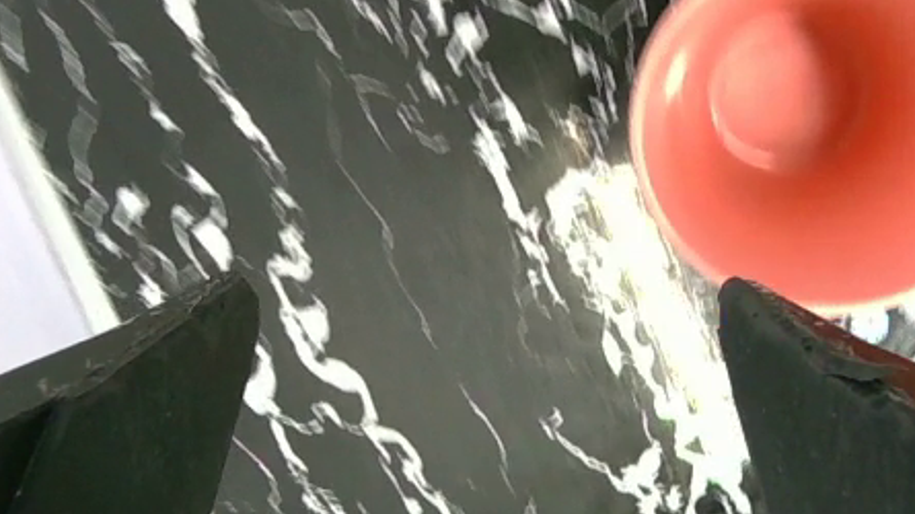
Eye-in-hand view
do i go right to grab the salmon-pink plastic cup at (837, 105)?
Yes.
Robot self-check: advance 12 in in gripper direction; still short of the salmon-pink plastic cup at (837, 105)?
No.
